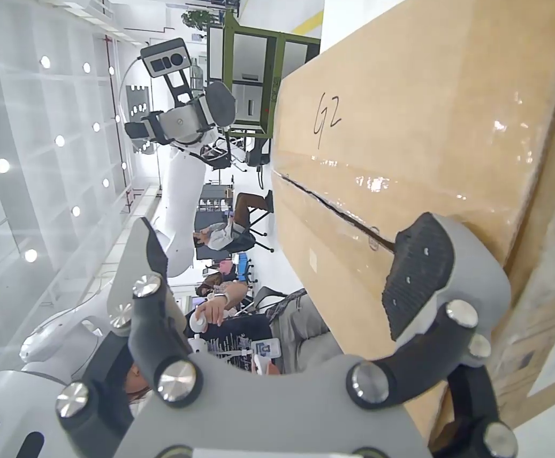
Which one's further back, the box seen at (405, 92) or point (373, 60)?
Answer: Point (373, 60) is more distant.
Which one's further back, point (545, 54) or point (109, 169)?
Answer: Point (109, 169) is more distant.
Which one's further back, point (52, 211) or point (10, 183)?
Answer: Point (52, 211) is more distant.
Which one's further back, point (223, 62) or point (251, 214)?
Answer: Point (251, 214) is more distant.
Give an estimate of the distance between point (10, 183) and the box seen at (405, 92). No need to be exact.
Answer: Around 5.8 metres, point to point.
